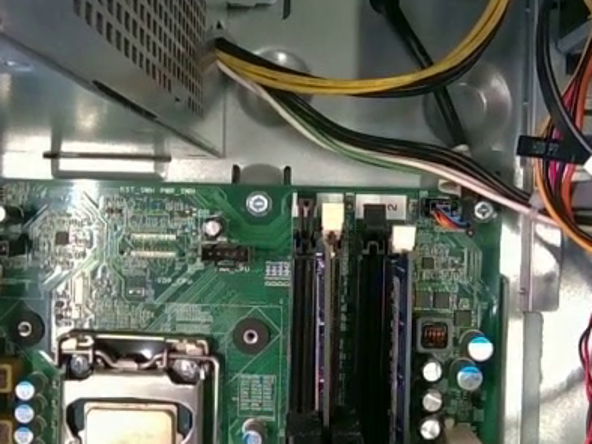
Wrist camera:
If you stretched a string from the point at 398,107 straight to the point at 427,139, how long would it be?
Answer:
1.4 centimeters.
Is the point at 555,179 in excess of 7.6 centimeters from the lens?
Answer:
Yep.
the depth at the point at 310,258?
Answer:
19.0 centimeters.
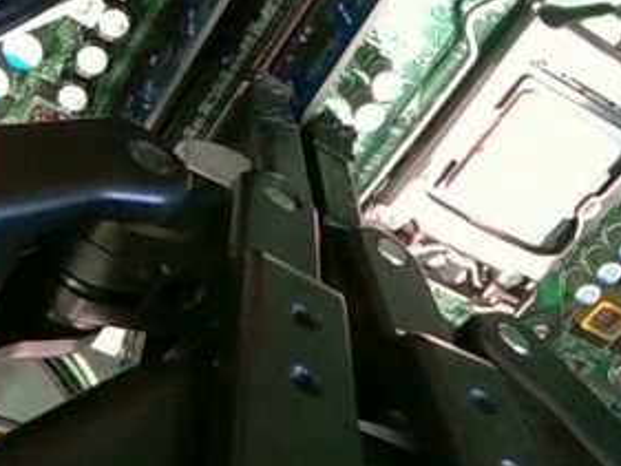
If you stretched a string from the point at 255,341 straight to the point at 474,175, how long would it be?
Answer:
11.7 centimeters.
Is the point at 474,175 in excess of 40 centimeters from the lens?
Answer:
Nope.
the depth at the point at 142,257?
Answer:
10.7 centimeters.
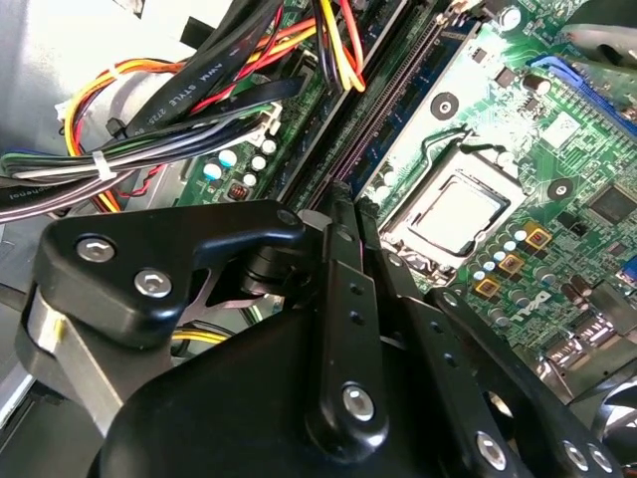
If you stretched a string from the point at 117,71 straight to the point at 70,30, how long would it be?
Answer:
4.3 centimeters.
Is the point at 407,162 in excess of 34 centimeters from the lens?
Answer:
Nope.
the depth at the point at 70,30?
Answer:
16.8 centimeters.
